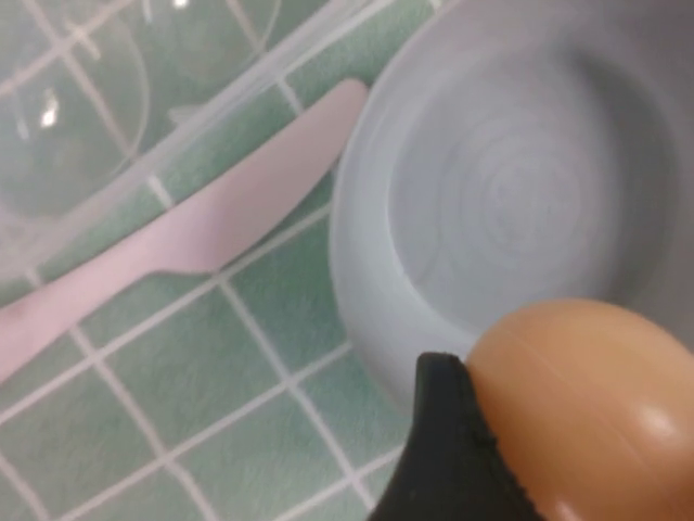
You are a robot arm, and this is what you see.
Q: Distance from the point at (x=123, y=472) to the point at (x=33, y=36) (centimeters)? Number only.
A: 13.7
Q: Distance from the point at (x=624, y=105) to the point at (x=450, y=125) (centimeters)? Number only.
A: 4.9
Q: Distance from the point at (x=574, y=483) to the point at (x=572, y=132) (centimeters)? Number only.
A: 12.3
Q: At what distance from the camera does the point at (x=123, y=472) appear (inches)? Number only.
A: 8.6
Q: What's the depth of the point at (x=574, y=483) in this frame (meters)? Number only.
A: 0.096
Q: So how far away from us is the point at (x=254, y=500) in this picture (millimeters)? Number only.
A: 219
